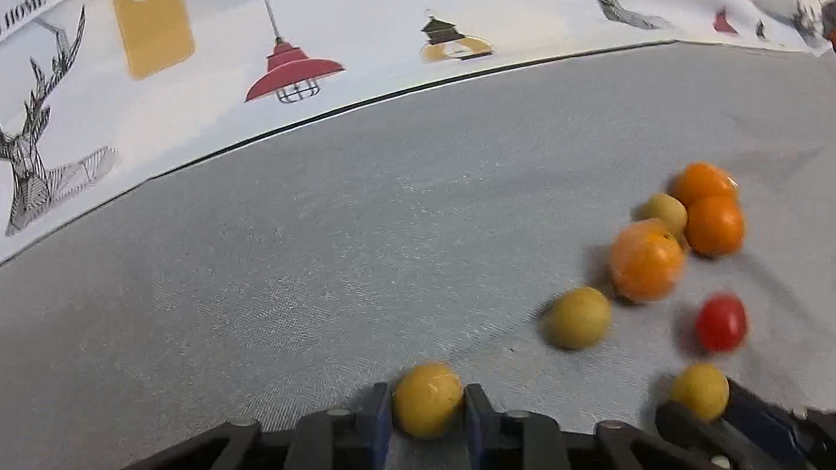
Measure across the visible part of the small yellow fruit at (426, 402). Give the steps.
Physical size ≈ 2.8 cm
Endpoints: (422, 439), (431, 361)
Size in the image = √((431 − 422)² + (439 − 361)²) = 79 px
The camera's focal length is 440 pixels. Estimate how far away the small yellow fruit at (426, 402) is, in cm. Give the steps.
Distance from the camera = focal length × physical size / size in the image = 440 × 2.8 / 79 = 15.6 cm
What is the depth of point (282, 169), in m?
0.250
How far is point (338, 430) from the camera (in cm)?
10.1
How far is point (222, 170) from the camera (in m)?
0.251
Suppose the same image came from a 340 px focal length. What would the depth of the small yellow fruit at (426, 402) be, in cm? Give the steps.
Distance from the camera = focal length × physical size / size in the image = 340 × 2.8 / 79 = 12.1 cm
